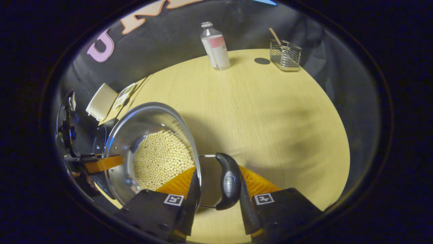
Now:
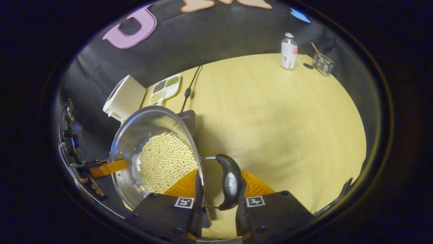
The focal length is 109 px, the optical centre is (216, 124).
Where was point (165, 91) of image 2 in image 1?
[122, 98]
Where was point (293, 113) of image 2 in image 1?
hidden
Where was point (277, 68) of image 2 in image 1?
[208, 69]
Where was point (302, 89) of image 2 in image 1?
[220, 91]
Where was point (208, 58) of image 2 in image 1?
[157, 66]
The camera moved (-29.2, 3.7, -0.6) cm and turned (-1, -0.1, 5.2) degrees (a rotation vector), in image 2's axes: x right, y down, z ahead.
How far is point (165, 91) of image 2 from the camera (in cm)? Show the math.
Match in image 1: (122, 98)
Lens distortion: too large to triangulate
Depth by eye ~ 39.9 cm
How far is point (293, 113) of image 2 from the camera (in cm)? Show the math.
Match in image 1: hidden, so can't triangulate
Depth by eye ~ 24.6 cm
